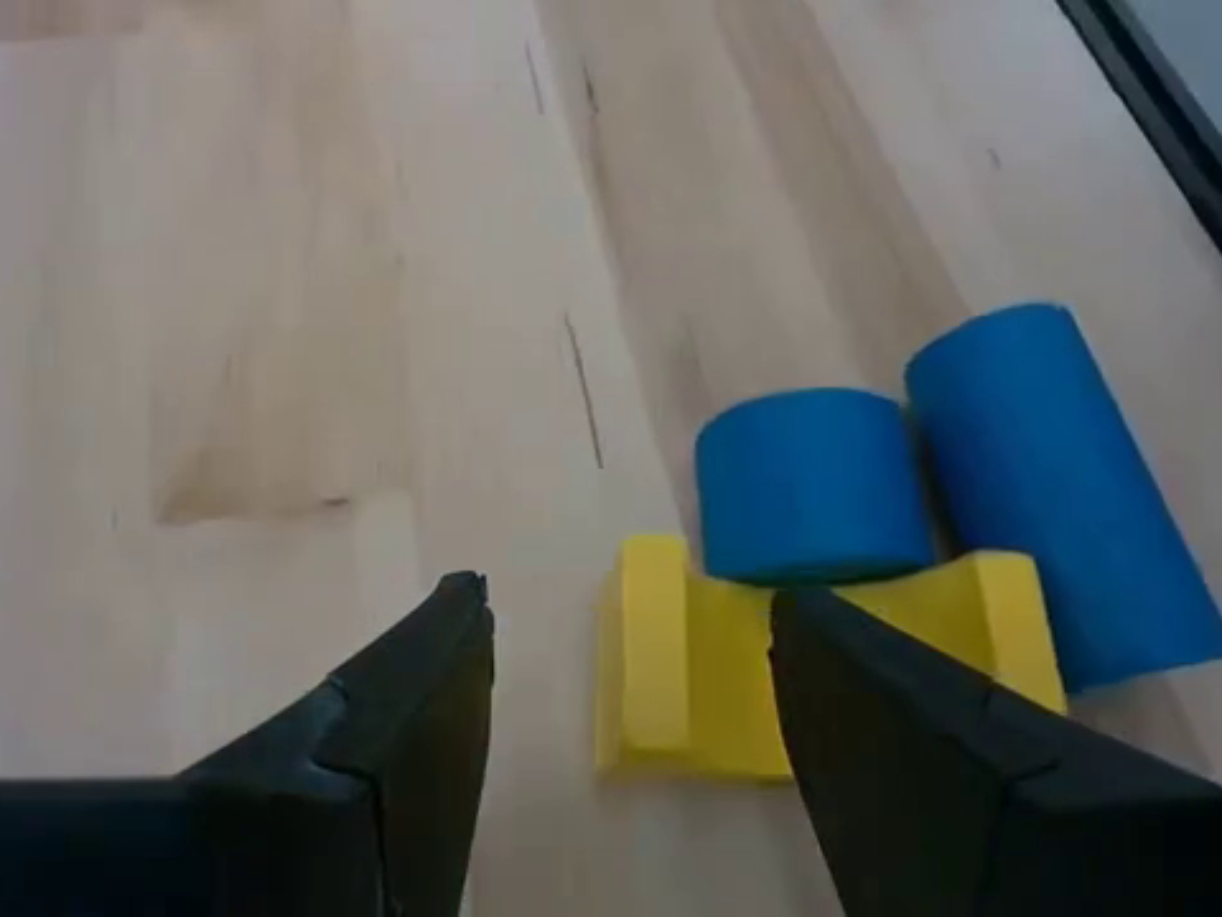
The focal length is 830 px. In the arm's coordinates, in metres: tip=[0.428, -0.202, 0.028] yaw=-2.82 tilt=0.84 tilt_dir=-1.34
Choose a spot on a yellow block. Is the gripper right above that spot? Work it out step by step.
Yellow block: pixel (731, 691)
Where the gripper would land: (629, 619)
Gap right in the picture: about 0.018 m
Gap up in the picture: about -0.005 m
Picture right, in the arm's axes = (cos(yaw), sin(yaw)) = (cos(-2.82), sin(-2.82)) = (-0.949, -0.316)
Picture up, in the arm's axes = (-sin(yaw), cos(yaw)) = (0.316, -0.949)
Move = gap right * picture right + gap up * picture up = 0.018 * (-0.949, -0.316) + (-0.005) * (0.316, -0.949) = (-0.019, -0.001) m
Goal = tip + move = (0.428, -0.202) + (-0.019, -0.001) = (0.409, -0.203) m
Distance to move = sqrt((-0.019)^2 + (-0.001)^2) = 0.019 m
Lined up (within 0.02 m)? 0.019 < 0.02, so yes
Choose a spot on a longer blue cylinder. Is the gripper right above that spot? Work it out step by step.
Longer blue cylinder: pixel (1065, 490)
Where the gripper would land: (629, 619)
Gap right in the picture: about 0.069 m
Gap up in the picture: about 0.022 m
Picture right, in the arm's axes = (cos(yaw), sin(yaw)) = (cos(-2.82), sin(-2.82)) = (-0.949, -0.316)
Picture up, in the arm's axes = (-sin(yaw), cos(yaw)) = (0.316, -0.949)
Move = gap right * picture right + gap up * picture up = 0.069 * (-0.949, -0.316) + 0.022 * (0.316, -0.949) = (-0.059, -0.043) m
Goal = tip + move = (0.428, -0.202) + (-0.059, -0.043) = (0.369, -0.245) m
Distance to move = sqrt((-0.059)^2 + (-0.043)^2) = 0.073 m
Lined up (within 0.02 m)? 0.073 >= 0.02, so no
